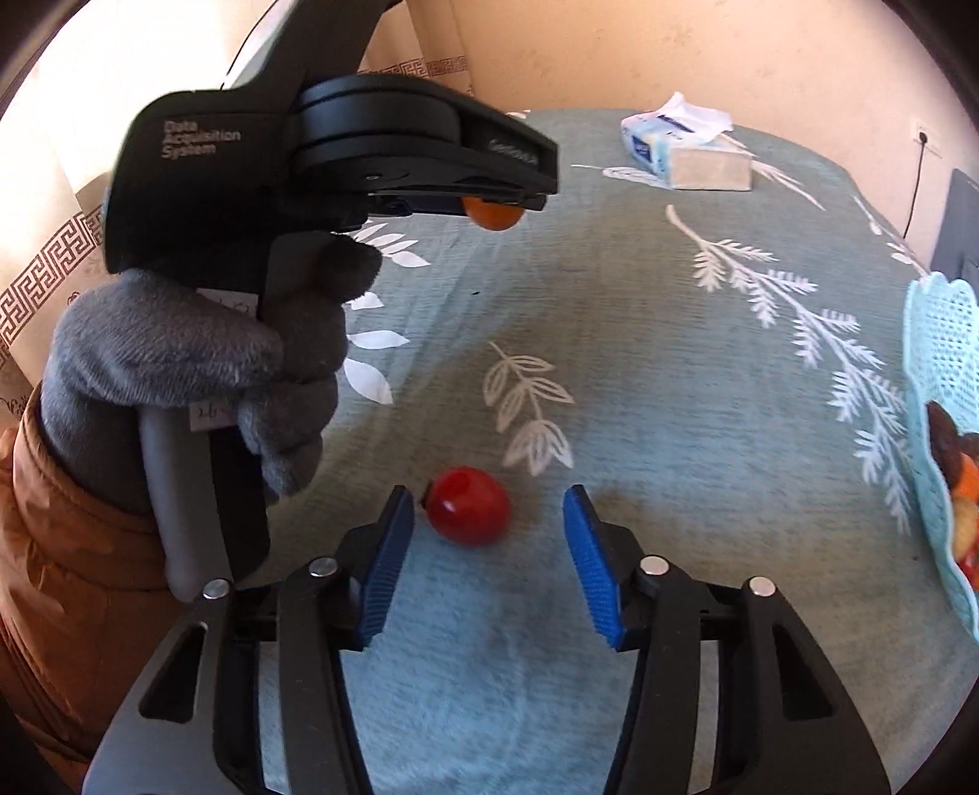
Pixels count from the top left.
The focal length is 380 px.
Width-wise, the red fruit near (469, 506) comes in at 3.0 centimeters.
